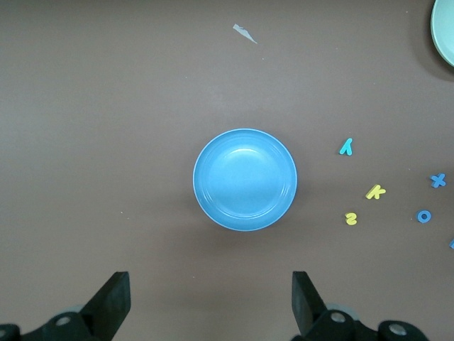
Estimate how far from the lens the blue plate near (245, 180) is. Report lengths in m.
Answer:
0.542 m
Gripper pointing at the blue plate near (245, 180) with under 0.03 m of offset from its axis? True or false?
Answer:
false
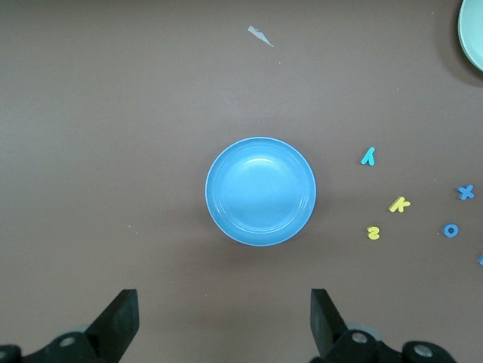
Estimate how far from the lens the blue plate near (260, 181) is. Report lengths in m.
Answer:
0.540 m
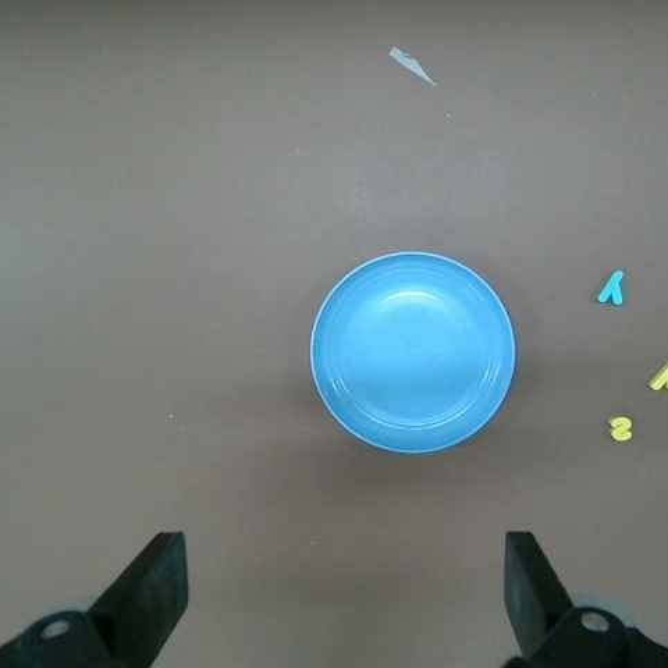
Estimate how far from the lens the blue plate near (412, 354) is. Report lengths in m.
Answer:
0.542 m
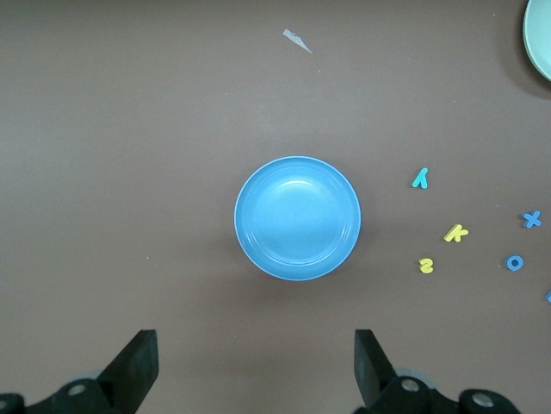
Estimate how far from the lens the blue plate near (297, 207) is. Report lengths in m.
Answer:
0.539 m
